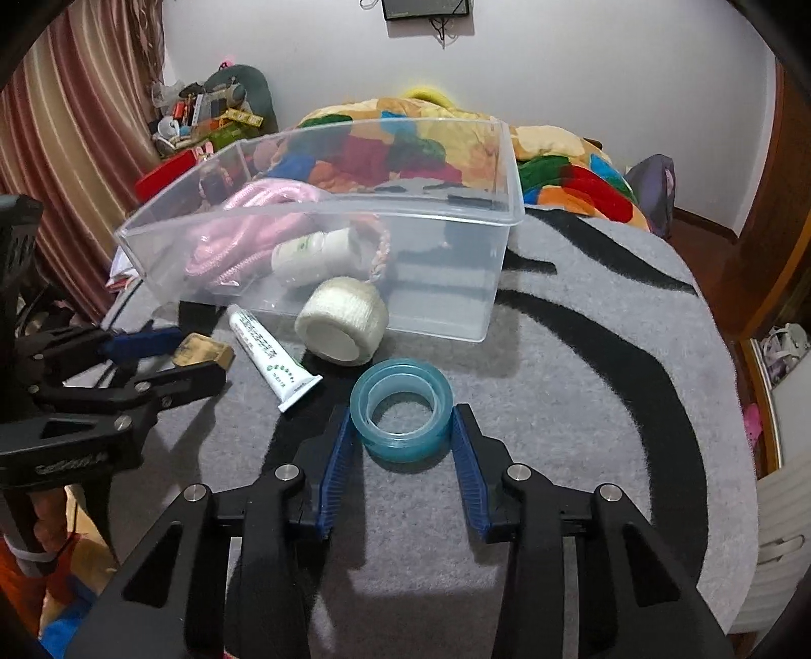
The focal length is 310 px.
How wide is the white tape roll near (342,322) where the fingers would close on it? It measures about 0.036 m.
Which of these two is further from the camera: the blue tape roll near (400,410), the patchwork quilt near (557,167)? the patchwork quilt
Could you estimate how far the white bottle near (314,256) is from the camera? It's about 0.131 m away.
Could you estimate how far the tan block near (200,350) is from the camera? That's 0.155 m.
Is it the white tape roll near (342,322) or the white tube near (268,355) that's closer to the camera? the white tape roll
